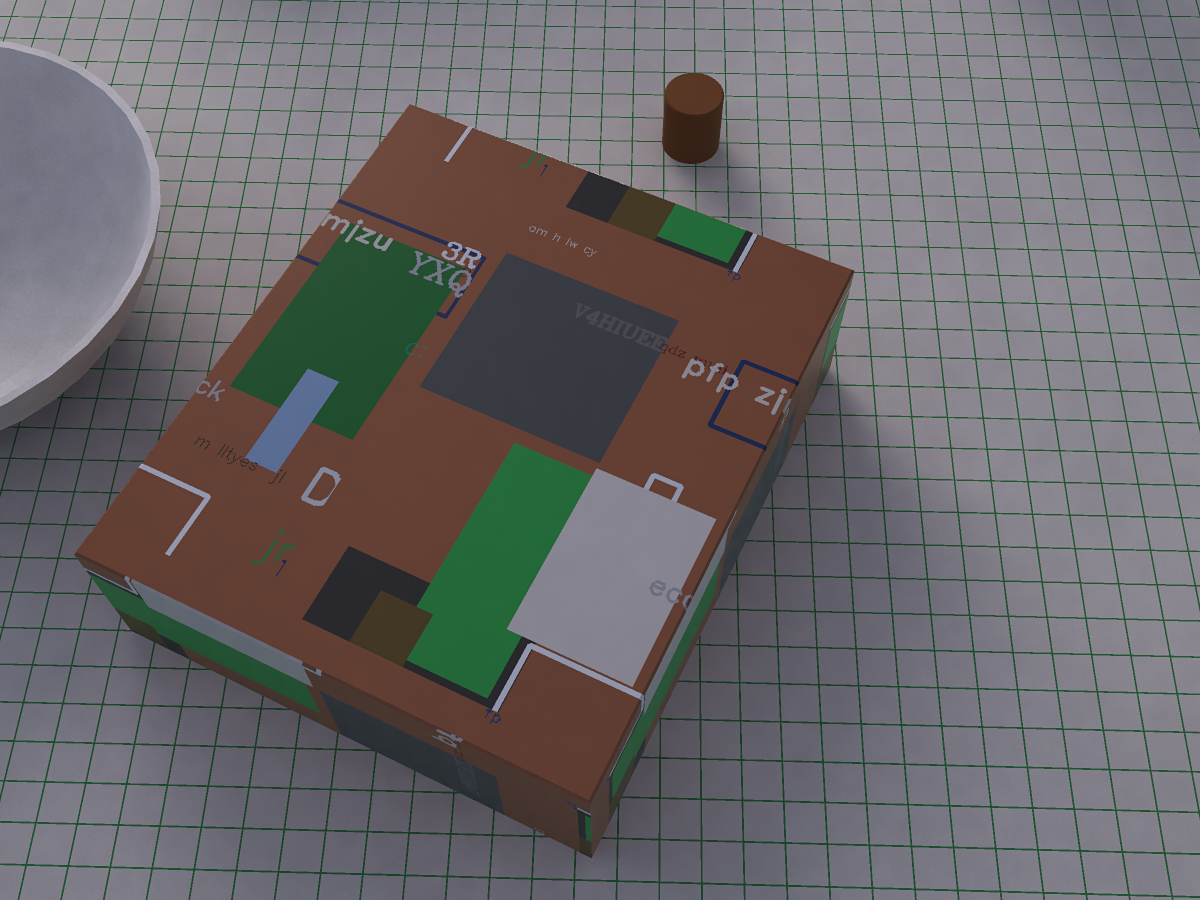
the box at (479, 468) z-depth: 0.427 m
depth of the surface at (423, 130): 0.495 m
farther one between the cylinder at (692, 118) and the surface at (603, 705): the cylinder at (692, 118)
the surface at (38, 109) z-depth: 0.531 m
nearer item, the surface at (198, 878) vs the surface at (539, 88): the surface at (198, 878)
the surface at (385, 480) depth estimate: 0.425 m
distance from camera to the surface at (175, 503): 0.421 m
